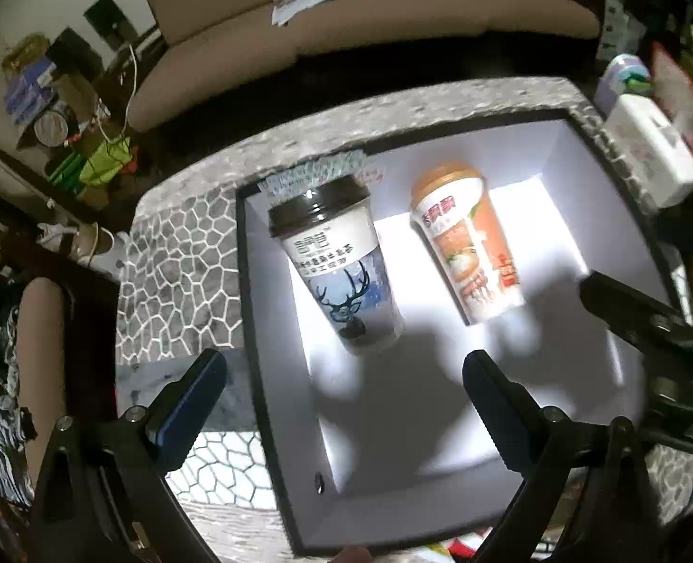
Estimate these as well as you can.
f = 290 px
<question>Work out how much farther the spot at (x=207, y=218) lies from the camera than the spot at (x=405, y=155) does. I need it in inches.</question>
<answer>5.6 in</answer>
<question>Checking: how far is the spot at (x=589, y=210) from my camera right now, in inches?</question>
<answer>8.7 in</answer>
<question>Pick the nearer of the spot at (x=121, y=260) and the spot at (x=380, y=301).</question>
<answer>the spot at (x=380, y=301)</answer>
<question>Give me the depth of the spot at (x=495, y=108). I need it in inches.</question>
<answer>13.3 in</answer>
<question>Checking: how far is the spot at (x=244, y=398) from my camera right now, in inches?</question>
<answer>10.9 in</answer>
